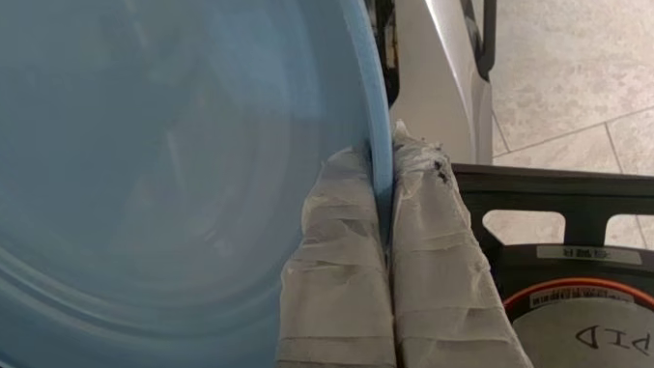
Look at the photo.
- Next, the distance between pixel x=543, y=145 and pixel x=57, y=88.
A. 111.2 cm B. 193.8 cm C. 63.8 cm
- A
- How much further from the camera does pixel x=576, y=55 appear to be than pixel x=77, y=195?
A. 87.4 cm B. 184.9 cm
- A
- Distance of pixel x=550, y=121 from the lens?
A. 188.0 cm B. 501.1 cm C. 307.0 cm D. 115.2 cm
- D
